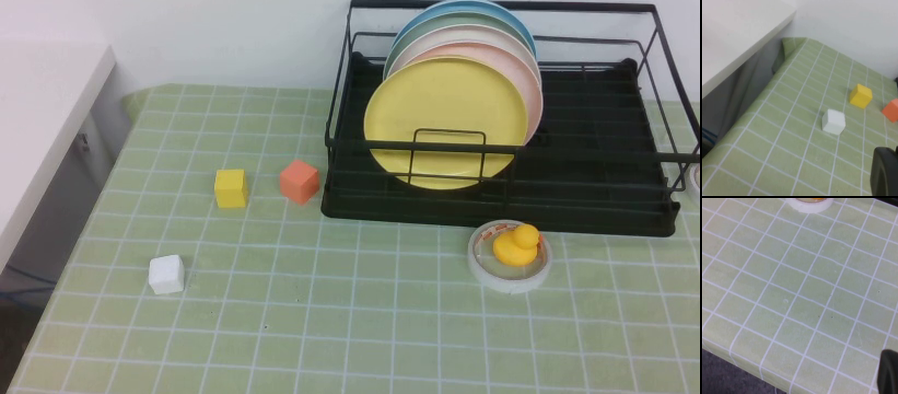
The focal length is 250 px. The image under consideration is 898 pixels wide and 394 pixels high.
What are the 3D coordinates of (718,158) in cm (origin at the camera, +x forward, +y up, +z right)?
(33.4, -7.9, -10.8)

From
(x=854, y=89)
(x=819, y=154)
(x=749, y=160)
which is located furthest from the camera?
(x=854, y=89)

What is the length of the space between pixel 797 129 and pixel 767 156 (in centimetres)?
9.1

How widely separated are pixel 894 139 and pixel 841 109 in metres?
0.126

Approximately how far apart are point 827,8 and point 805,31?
10.6 centimetres

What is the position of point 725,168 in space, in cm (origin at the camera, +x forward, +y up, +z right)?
(32.6, -9.0, -9.6)

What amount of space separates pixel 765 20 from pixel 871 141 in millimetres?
394

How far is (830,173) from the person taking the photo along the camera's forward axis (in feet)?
1.288

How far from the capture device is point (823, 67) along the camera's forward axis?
0.686 meters

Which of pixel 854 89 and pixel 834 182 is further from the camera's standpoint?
pixel 854 89

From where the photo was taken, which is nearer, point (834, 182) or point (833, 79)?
point (834, 182)

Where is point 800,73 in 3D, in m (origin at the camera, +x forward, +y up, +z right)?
(0.604, 0.058, 0.000)

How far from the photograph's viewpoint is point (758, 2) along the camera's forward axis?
2.401 ft

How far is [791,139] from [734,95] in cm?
64.4

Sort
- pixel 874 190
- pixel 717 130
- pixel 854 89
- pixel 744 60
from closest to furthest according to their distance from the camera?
pixel 874 190 → pixel 744 60 → pixel 854 89 → pixel 717 130

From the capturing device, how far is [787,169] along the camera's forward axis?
364mm

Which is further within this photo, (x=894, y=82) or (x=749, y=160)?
(x=894, y=82)

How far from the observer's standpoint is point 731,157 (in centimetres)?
34.2

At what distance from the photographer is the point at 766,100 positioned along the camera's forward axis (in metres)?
0.471

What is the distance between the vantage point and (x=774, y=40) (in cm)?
89.7

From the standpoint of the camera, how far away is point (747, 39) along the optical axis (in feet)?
1.737

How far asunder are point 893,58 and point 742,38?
51.0 cm

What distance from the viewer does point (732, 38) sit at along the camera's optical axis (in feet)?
1.664
